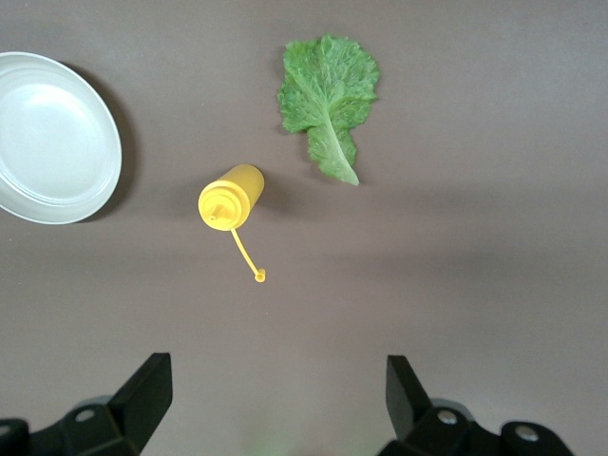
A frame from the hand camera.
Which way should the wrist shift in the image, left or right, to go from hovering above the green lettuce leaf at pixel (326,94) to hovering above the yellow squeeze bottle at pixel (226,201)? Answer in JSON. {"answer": "left"}
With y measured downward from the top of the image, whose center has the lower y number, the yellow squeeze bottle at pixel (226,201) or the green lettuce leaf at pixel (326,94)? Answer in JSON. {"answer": "the green lettuce leaf"}
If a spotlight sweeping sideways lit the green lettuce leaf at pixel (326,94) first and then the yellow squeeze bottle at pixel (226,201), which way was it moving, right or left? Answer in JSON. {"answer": "left"}
